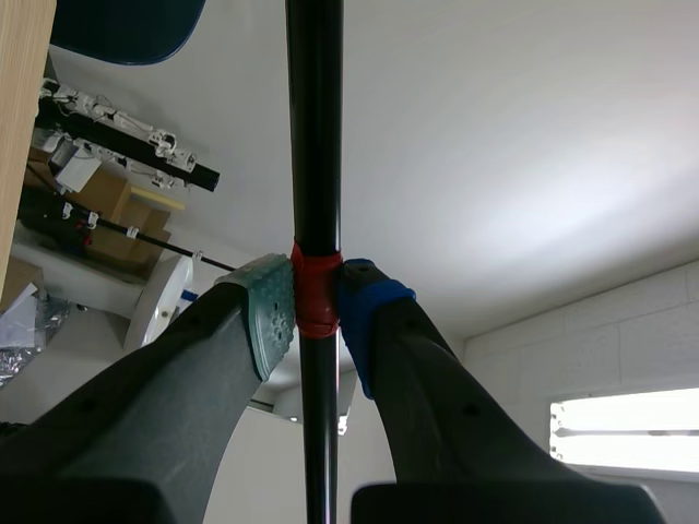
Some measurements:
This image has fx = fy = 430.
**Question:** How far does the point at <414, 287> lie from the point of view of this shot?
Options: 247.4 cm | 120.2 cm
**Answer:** 247.4 cm

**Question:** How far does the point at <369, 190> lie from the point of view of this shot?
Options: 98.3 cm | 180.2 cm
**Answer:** 180.2 cm

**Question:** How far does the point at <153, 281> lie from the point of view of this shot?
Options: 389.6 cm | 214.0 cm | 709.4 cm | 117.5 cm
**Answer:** 214.0 cm

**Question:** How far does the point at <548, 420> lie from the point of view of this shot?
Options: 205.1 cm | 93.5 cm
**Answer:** 205.1 cm

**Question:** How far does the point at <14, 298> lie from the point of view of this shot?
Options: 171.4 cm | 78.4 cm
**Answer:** 171.4 cm

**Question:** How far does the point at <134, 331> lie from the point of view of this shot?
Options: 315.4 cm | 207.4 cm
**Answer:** 207.4 cm

